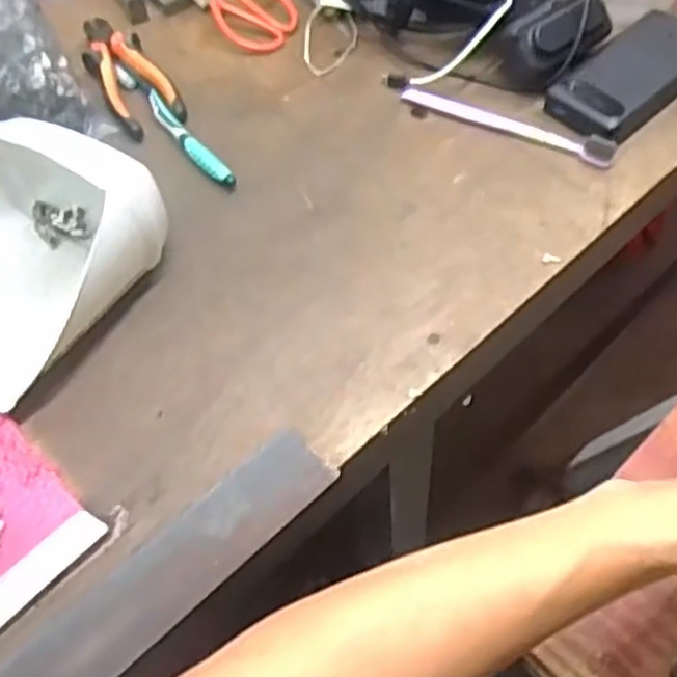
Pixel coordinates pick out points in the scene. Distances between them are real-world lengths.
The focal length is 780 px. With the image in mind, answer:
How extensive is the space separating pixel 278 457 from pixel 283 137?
0.28 metres

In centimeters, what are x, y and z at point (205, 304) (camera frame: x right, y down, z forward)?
(-9.3, -2.4, 55.2)

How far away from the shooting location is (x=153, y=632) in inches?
17.34

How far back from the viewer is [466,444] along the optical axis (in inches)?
42.89

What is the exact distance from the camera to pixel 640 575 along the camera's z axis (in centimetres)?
33.3

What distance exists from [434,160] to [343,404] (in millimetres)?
226

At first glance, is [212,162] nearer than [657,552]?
No

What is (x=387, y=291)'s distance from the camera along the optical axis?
555 millimetres

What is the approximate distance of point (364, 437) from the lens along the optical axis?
49.8 centimetres

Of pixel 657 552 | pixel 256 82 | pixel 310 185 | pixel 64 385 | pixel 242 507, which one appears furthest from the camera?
pixel 256 82

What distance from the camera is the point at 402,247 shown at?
1.883 feet

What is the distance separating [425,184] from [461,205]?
0.03m

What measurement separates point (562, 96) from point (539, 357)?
2.016 ft

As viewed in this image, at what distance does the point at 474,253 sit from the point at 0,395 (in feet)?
1.10

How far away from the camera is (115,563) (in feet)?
1.53

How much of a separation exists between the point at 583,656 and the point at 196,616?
224 millimetres

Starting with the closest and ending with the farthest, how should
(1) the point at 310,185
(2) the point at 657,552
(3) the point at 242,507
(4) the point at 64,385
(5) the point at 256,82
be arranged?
(2) the point at 657,552
(3) the point at 242,507
(4) the point at 64,385
(1) the point at 310,185
(5) the point at 256,82

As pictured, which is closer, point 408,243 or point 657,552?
point 657,552

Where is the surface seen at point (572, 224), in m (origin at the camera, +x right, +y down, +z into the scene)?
(0.176, -0.086, 0.577)

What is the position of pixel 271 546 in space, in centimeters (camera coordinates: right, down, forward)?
(-3.9, 12.2, 46.7)

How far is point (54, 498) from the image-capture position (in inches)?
18.89

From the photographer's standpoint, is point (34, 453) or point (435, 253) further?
point (435, 253)

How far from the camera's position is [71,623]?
0.45 metres
